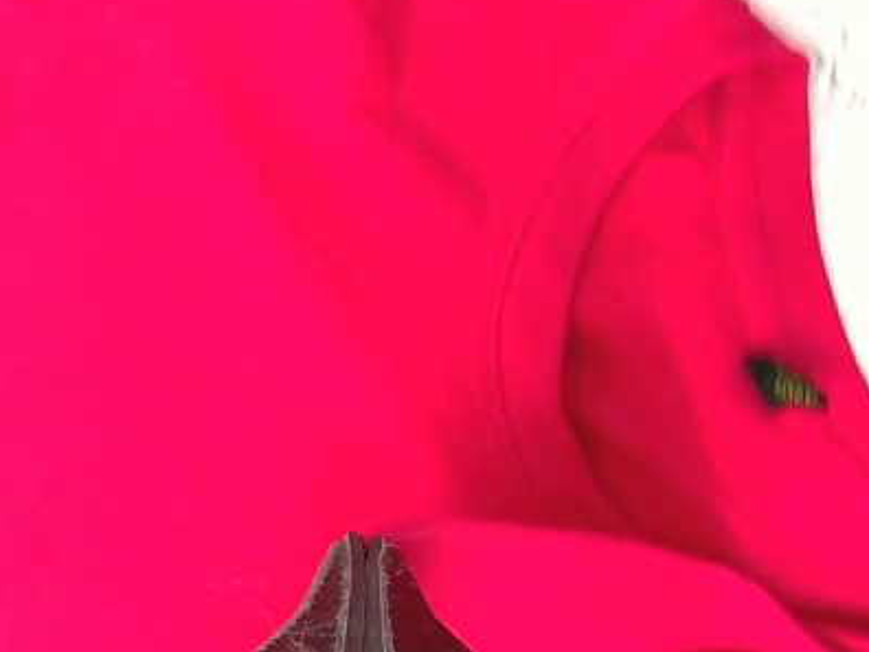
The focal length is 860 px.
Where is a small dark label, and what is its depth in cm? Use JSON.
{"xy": [784, 387], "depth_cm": 22.2}
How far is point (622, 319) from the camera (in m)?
0.233
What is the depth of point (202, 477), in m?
0.288
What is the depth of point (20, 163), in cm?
28.5
